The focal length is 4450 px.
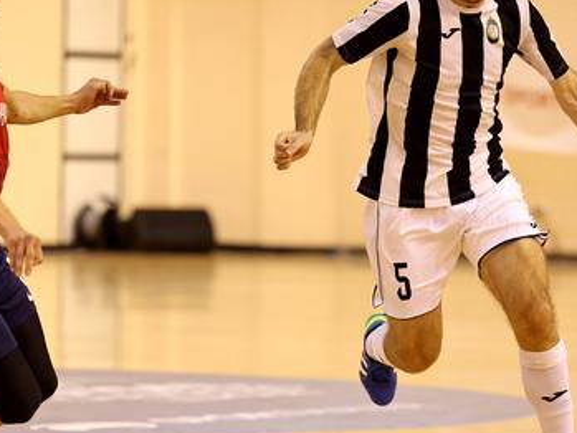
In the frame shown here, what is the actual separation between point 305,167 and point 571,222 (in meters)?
4.85

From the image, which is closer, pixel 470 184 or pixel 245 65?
pixel 470 184

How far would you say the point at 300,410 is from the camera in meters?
26.2

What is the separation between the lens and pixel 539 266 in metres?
17.6

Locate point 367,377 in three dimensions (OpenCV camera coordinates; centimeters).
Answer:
(37, 75, 2081)

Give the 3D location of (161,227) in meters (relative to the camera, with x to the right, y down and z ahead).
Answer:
(-1.86, 0.16, 64.93)

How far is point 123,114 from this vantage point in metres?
66.8

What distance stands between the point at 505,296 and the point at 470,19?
1.20 m

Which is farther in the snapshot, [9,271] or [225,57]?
[225,57]

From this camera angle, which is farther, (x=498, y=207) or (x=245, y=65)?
(x=245, y=65)

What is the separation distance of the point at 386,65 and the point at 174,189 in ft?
162

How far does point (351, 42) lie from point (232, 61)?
4884 centimetres

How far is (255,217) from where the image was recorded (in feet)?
219

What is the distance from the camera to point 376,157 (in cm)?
1842

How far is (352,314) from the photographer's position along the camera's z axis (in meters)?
43.0

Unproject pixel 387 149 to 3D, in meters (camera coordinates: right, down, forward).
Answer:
(0.41, -0.28, 18.36)

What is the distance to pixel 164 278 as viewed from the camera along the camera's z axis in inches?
2100

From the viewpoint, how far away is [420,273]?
726 inches

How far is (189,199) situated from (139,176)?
832mm

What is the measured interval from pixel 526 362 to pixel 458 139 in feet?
3.12

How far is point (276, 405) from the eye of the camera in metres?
26.7
